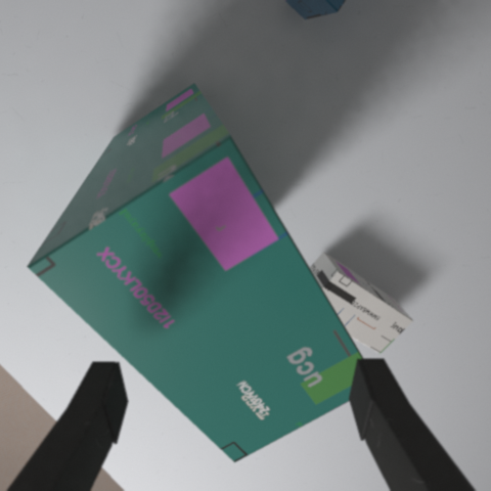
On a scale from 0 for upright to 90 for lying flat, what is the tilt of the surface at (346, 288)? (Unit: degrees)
Approximately 90 deg
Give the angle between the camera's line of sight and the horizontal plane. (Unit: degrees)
Approximately 62 deg
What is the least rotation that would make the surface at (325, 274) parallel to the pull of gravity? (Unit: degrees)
Approximately 0 deg
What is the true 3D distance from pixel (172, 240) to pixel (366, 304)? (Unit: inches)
Approximately 11.2 inches
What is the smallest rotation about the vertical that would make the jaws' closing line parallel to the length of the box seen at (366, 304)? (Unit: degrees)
Approximately 37 deg
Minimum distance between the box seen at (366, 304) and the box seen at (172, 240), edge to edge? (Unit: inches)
Approximately 2.7 inches
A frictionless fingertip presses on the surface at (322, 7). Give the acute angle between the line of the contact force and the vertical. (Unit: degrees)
Approximately 90 deg
